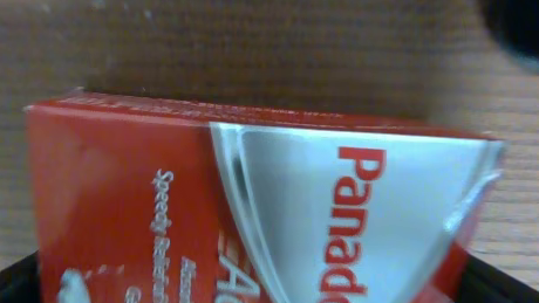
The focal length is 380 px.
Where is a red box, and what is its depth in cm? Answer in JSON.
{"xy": [243, 221], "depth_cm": 6.8}
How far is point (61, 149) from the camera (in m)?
0.068
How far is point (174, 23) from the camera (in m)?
0.094
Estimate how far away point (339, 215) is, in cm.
6.8
